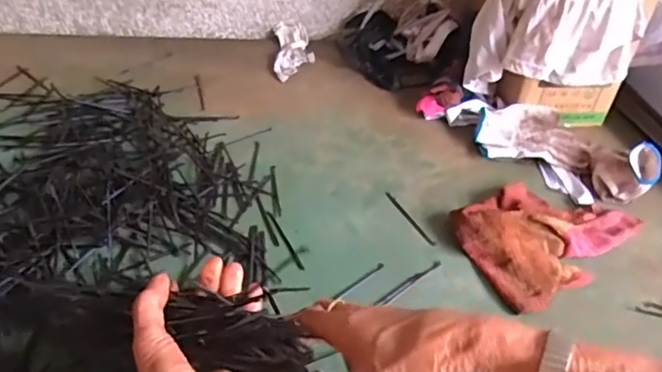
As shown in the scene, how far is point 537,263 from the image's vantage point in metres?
0.671

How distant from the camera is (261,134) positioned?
0.865m

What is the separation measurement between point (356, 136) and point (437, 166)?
0.133 m

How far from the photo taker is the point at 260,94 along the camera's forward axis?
0.955 metres

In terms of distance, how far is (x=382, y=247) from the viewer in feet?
2.332

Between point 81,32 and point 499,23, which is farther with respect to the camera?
point 81,32

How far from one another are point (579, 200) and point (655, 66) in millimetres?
321

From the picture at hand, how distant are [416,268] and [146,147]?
1.374ft

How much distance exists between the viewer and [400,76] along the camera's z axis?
1007 millimetres

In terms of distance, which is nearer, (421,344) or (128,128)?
(421,344)

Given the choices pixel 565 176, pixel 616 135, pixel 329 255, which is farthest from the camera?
pixel 616 135

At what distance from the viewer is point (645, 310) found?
0.658 metres

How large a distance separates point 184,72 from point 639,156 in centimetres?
73.4

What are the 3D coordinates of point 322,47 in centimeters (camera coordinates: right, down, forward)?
(-1.7, -26.4, 107.5)

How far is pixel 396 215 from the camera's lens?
2.479 feet

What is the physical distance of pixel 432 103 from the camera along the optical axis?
36.41 inches

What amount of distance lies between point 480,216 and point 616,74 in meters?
0.349

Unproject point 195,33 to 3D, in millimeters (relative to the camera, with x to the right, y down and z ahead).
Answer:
(-265, -299, 1103)

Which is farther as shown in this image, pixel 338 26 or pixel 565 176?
pixel 338 26

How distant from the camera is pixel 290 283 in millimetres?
648

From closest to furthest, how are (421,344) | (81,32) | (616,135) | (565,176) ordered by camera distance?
(421,344), (565,176), (616,135), (81,32)

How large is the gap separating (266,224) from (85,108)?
14.29 inches

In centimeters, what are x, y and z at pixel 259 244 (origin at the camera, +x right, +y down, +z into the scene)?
(-8.8, 7.1, 69.1)
